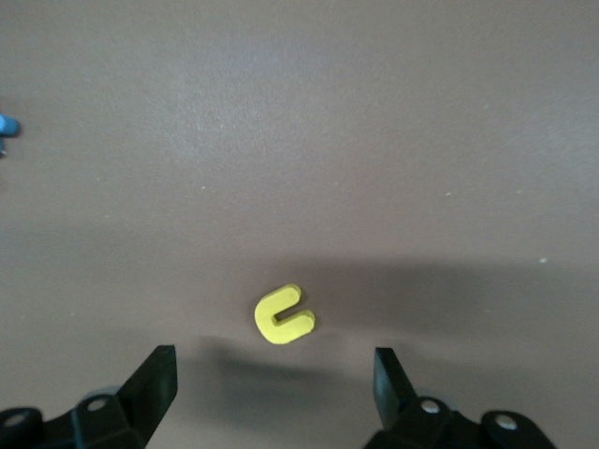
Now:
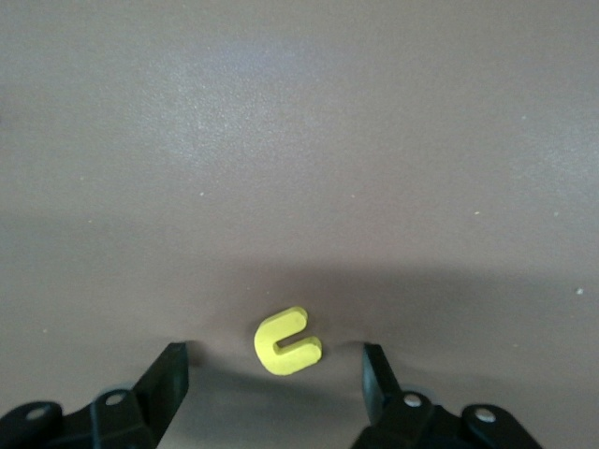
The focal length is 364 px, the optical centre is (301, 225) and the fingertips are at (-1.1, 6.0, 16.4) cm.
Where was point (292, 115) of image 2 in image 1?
[280, 114]
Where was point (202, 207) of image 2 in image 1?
[204, 199]
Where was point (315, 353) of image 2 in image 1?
[309, 323]
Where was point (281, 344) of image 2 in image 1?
[279, 317]
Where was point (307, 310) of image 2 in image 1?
[300, 286]
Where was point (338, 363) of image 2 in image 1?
[330, 333]
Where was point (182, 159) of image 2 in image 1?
[184, 158]
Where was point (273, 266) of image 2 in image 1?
[269, 249]
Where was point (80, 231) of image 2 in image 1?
[98, 225]
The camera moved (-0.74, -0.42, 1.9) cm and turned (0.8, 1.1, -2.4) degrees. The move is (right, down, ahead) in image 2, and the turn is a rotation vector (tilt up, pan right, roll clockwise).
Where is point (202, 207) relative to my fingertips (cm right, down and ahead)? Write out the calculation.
Same point in image 1: (204, 199)
Lens distortion: small
Corrected for the turn = (204, 199) rotated by (-0.8, -1.1, 2.4) degrees = (198, 200)
Parallax in y = 200 - 207 = -7 px, too small to triangulate
Estimated depth ≈ 15.1 cm
Right of the camera = (x - centre x) · depth / focal length = (202 - 301) · 15.1 / 364 = -4.1 cm
Down from the camera = (y - centre y) · depth / focal length = (207 - 225) · 15.1 / 364 = -0.7 cm
Offset = (right, down, depth) - fingertips = (-4.1, -0.7, 15.1) - (-1.1, 6.0, 16.4) = (-3.0, -6.7, -1.3) cm
Between the fingers? no
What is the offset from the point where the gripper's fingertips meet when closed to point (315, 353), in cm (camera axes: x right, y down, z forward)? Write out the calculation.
Same point in image 1: (309, 323)
Lens distortion: small
Corrected for the turn = (309, 323) rotated by (-0.8, -1.1, 2.4) degrees = (298, 329)
Parallax in y = 329 - 353 = -24 px
Pixels from centre = 329 - 225 = 104 px
Depth = (focal length · move down - pixels from centre · move ahead) / parallax = (364 · (-0.42) - 104 · 1.9) / (-24) = (-152.88 - 197.6) / (-24) = -350.48 / (-24) = 14.6 cm
Right of the camera = (x - centre x) · depth / focal length = (315 - 301) · 14.6 / 364 = 0.6 cm
Down from the camera = (y - centre y) · depth / focal length = (353 - 225) · 14.6 / 364 = 5.1 cm
Offset = (right, down, depth) - fingertips = (0.6, 5.1, 14.6) - (-1.1, 6.0, 16.4) = (1.7, -0.9, -1.8) cm
Between the fingers? maybe
